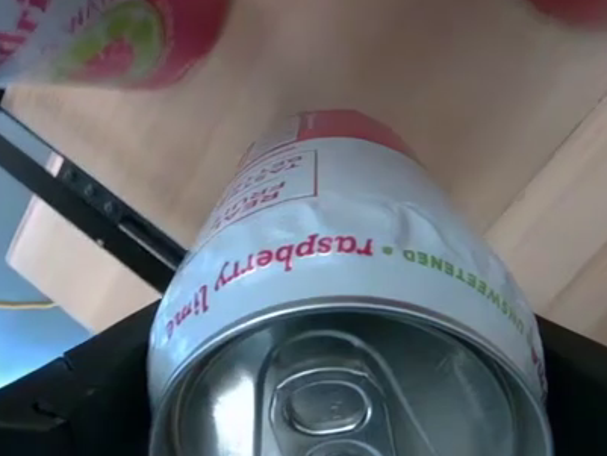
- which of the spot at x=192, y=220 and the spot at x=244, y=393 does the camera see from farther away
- When the spot at x=192, y=220 and the spot at x=244, y=393 are compared by camera distance, the farther is the spot at x=192, y=220.
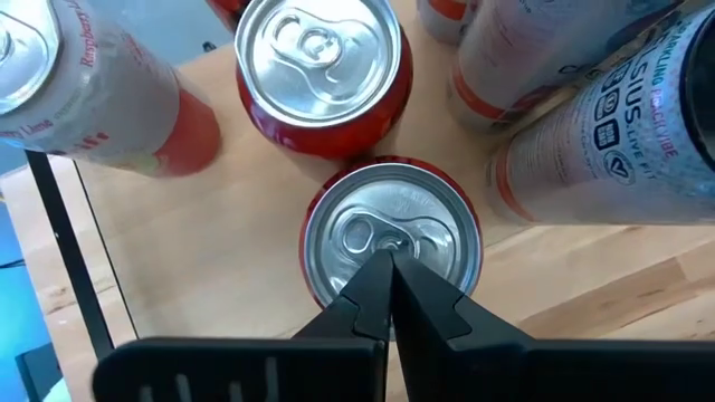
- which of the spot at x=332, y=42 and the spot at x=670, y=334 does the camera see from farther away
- When the spot at x=332, y=42 and the spot at x=670, y=334 are compared by camera distance, the farther is the spot at x=670, y=334.
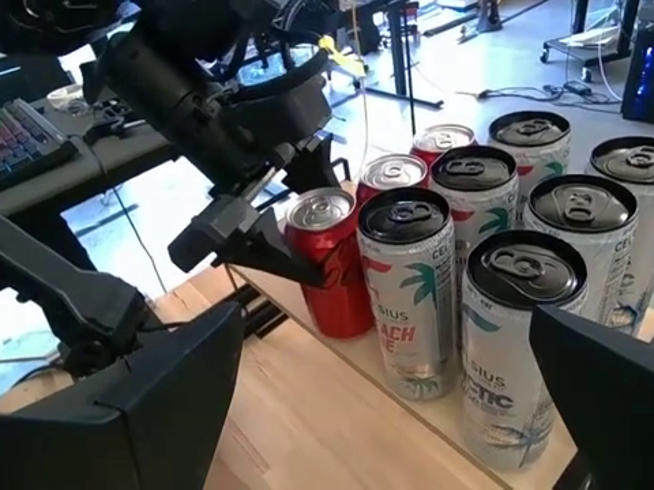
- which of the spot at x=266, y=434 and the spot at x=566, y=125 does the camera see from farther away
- When the spot at x=266, y=434 and the spot at x=566, y=125 are compared by camera distance, the farther is the spot at x=266, y=434.
